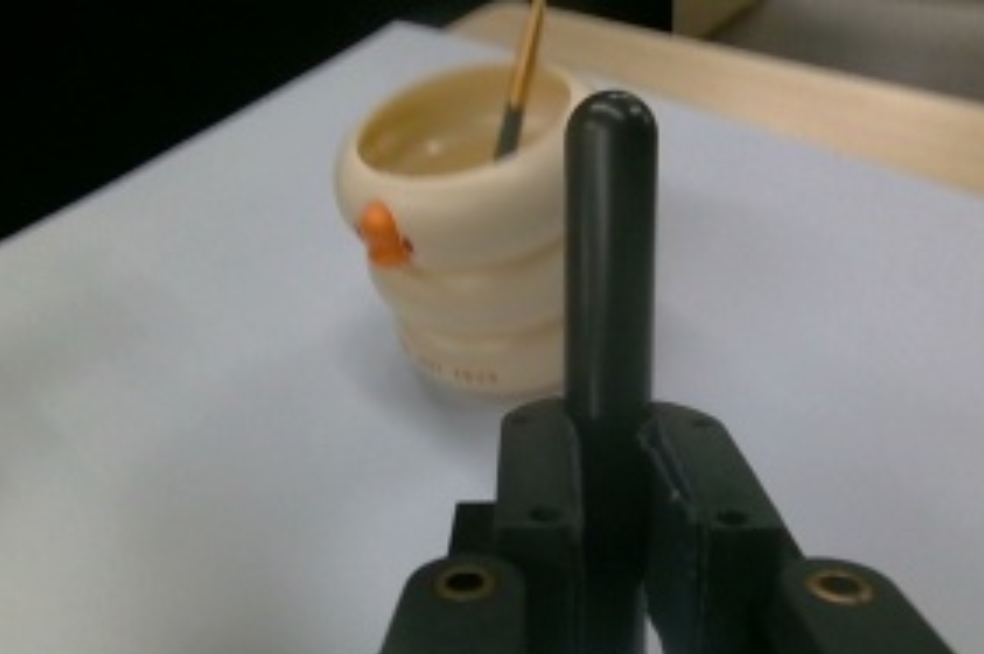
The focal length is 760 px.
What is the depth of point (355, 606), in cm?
25.9
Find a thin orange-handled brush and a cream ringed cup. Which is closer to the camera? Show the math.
Thin orange-handled brush: pixel (520, 78), depth: about 27.7 cm
Cream ringed cup: pixel (470, 260), depth: about 25.0 cm
Depths: 25.0 < 27.7
Closer: cream ringed cup
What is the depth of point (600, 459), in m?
0.087
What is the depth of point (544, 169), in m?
0.239
